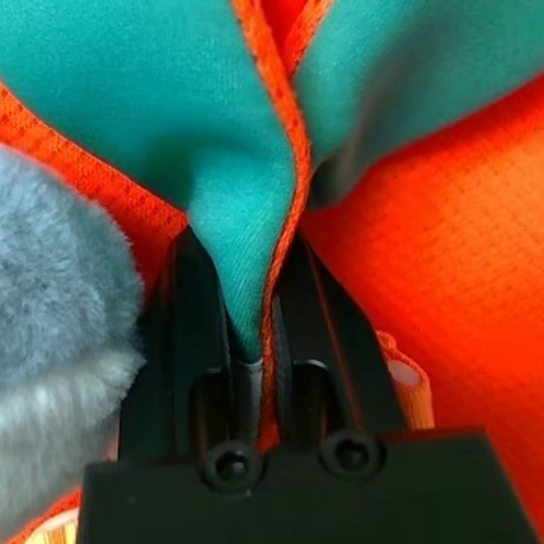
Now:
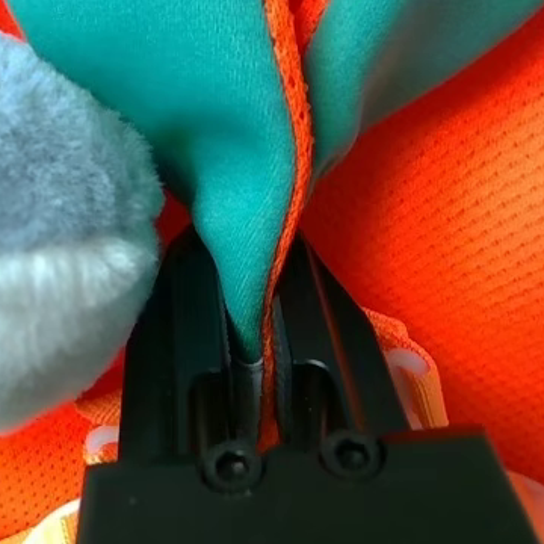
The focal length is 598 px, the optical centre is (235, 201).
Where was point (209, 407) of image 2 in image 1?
on the gripper
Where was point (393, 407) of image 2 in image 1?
on the gripper
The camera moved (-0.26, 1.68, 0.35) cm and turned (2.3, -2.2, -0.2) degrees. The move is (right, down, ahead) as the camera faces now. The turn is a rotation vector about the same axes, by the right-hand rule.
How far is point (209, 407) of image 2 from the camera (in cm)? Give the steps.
In image 1: it moves with the camera, so can't triangulate
Depth by eye: about 8.5 cm
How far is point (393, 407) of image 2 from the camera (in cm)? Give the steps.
In image 1: it moves with the camera, so can't triangulate
Depth by eye: about 8.1 cm
